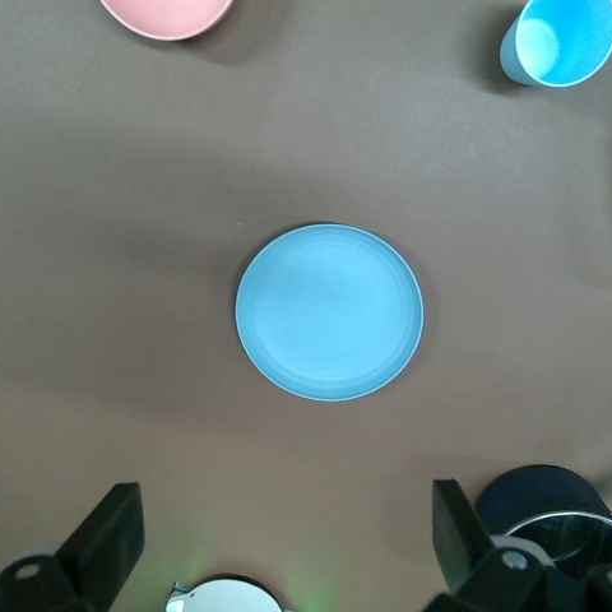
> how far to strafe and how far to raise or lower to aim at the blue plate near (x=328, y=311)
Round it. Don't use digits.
two centimetres right, then one centimetre up
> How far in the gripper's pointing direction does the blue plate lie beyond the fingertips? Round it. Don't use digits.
thirty-eight centimetres
